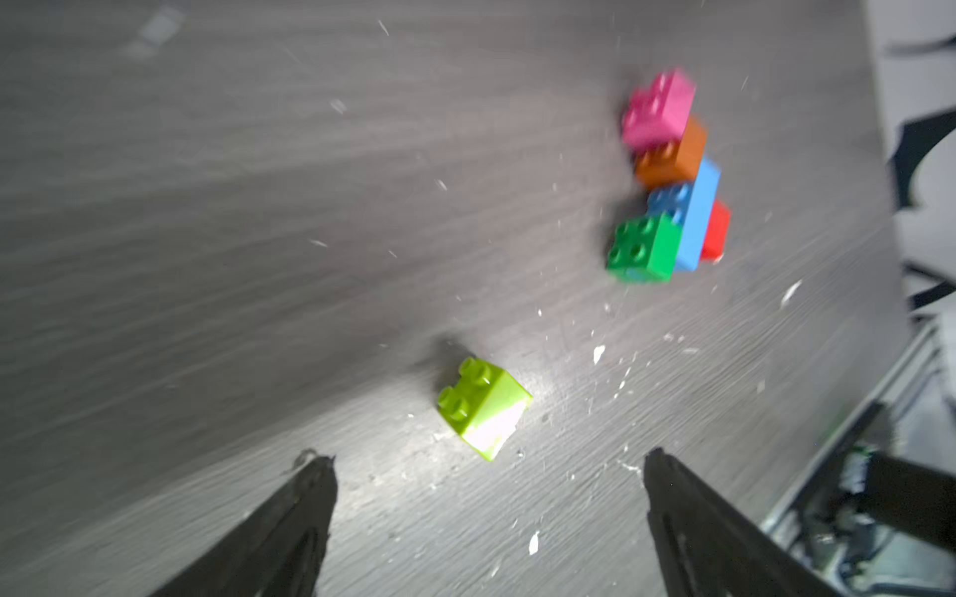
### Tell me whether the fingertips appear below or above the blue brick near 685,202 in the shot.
below

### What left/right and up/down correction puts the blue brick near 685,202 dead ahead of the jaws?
4.7 in right, 1.6 in up

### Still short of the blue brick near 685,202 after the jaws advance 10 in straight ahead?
no

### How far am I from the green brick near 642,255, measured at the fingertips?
5.6 in

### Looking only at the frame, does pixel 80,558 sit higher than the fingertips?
no

